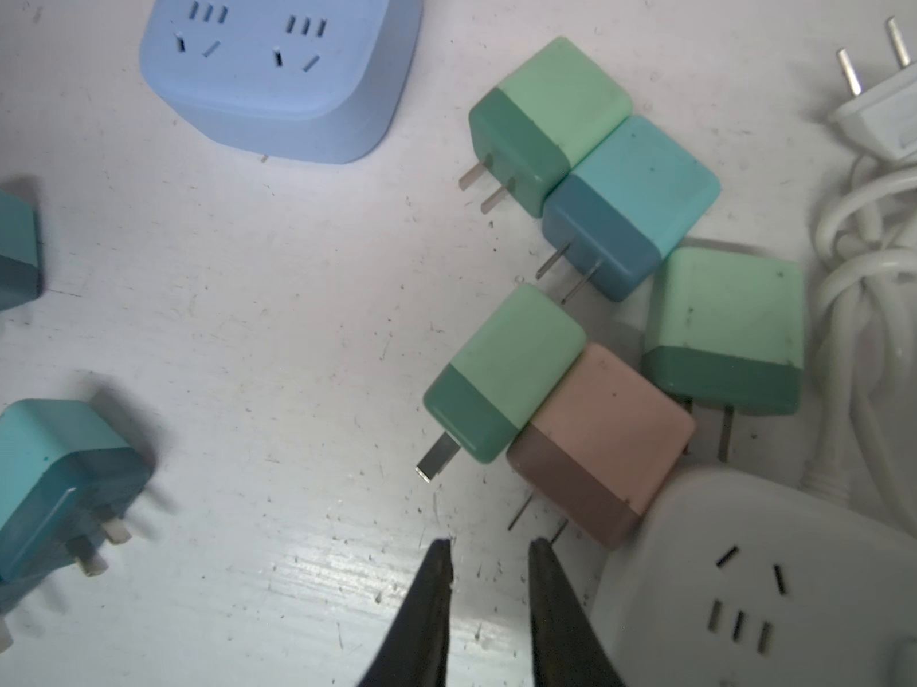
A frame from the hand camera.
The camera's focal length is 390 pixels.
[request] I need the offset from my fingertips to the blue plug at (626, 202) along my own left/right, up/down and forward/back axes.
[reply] right 4.6 cm, up 6.8 cm and forward 6.8 cm
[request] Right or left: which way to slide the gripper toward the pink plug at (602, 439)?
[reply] right
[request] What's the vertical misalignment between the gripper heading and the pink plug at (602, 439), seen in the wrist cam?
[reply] up 1.4 cm
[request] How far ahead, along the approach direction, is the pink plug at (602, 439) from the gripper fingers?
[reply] ~2.4 cm
